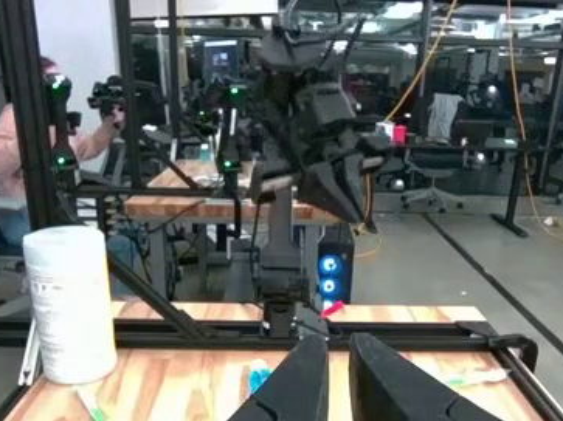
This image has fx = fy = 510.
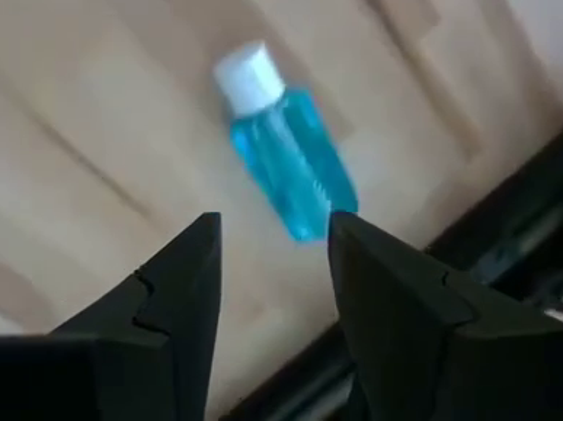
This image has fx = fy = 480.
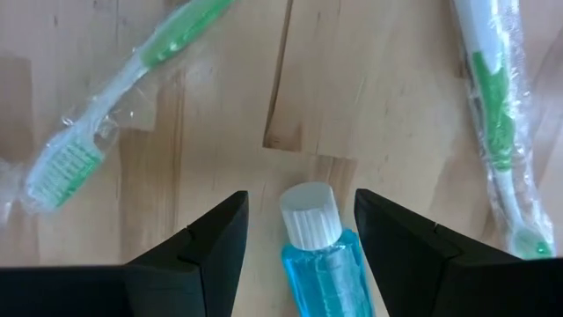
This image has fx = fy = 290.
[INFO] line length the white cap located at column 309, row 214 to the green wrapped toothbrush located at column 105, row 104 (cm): 9.0
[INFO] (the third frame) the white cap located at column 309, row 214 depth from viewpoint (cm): 11.9
